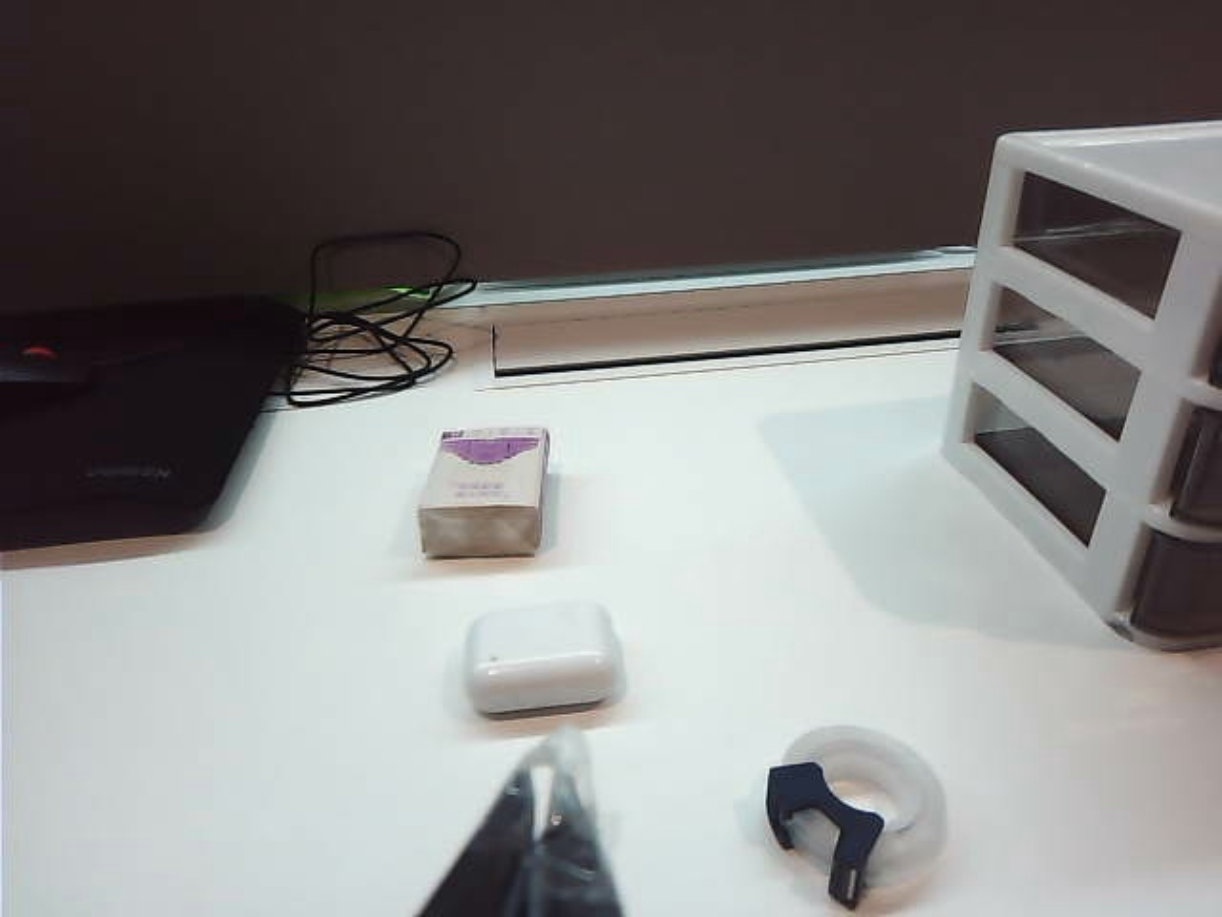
How wide does the hand have to open to take the white oval case at [543, 656] in mm? Tell me briefly.
Answer:
About 39 mm.
Depth to the dark laptop at [115, 411], please. Use mm. Tell me briefly.
Answer:
472 mm or so.
Tell me the distance between the purple-and-white box at [485, 490] and the dark laptop at [115, 411]. Use mm. Tell me briefly.
Answer:
Around 234 mm, point to point.
Need the white oval case at [543, 656]'s length. Use mm. Tell me briefly.
Answer:
I'd guess 55 mm.
